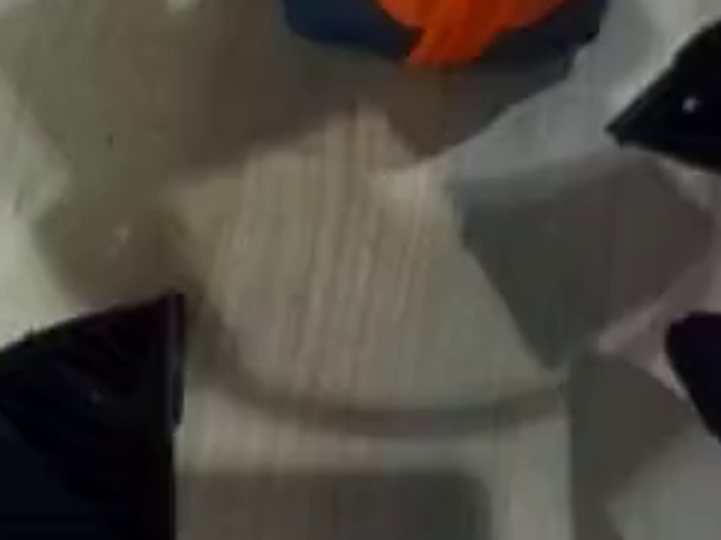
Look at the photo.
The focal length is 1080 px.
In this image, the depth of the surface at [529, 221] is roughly 26.8 centimetres.
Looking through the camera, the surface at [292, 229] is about 25.5 centimetres away.
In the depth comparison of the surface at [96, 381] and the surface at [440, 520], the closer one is the surface at [96, 381].
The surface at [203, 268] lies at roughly 24.8 centimetres from the camera.
